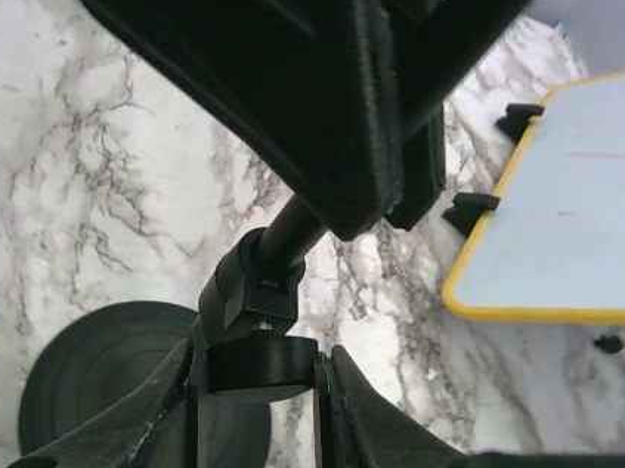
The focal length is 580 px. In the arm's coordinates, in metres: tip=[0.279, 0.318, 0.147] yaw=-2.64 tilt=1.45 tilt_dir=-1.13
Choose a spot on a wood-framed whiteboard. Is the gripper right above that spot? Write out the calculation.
Wood-framed whiteboard: at (612, 220)
Where the gripper would land: (268, 359)
Error right in the picture ~ 0.238 m
Error up in the picture ~ 0.151 m
Picture right, in the arm's axes = (cos(yaw), sin(yaw)) = (cos(-2.64), sin(-2.64)) = (-0.877, -0.481)
Picture up, in the arm's axes = (-sin(yaw), cos(yaw)) = (0.481, -0.877)
Move = error right * picture right + error up * picture up = 0.238 * (-0.877, -0.481) + 0.151 * (0.481, -0.877) = (-0.136, -0.247) m
New position = tip + move = (0.279, 0.318) + (-0.136, -0.247) = (0.143, 0.071) m
Distance to move = sqrt((-0.136)**2 + (-0.247)**2) = 0.282 m
Lined up (within 0.02 m)? 0.282 >= 0.02, so no
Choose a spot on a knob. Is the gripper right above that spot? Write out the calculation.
Knob: at (257, 362)
Where the gripper would land: (268, 359)
Error right in the picture ~ -0.006 m
Error up in the picture ~ -0.006 m
Picture right, in the arm's axes = (cos(yaw), sin(yaw)) = (cos(-2.64), sin(-2.64)) = (-0.877, -0.481)
Picture up, in the arm's axes = (-sin(yaw), cos(yaw)) = (0.481, -0.877)
Move = error right * picture right + error up * picture up = -0.006 * (-0.877, -0.481) + (-0.006) * (0.481, -0.877) = (0.002, 0.008) m
New position = tip + move = (0.279, 0.318) + (0.002, 0.008) = (0.281, 0.326) m
Distance to move = sqrt(0.002**2 + 0.008**2) = 0.008 m
Lined up (within 0.02 m)? 0.008 < 0.02, so yes
